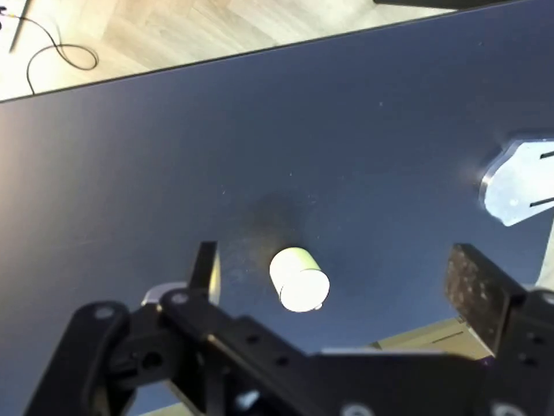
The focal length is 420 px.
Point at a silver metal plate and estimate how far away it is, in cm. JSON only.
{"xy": [536, 179], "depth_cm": 87.3}
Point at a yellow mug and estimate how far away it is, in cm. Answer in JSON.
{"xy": [298, 279], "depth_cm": 73.2}
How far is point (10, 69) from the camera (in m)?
1.377
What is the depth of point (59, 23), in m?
1.353
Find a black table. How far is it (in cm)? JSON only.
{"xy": [115, 174], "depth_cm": 65.8}
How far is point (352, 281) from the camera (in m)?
0.895
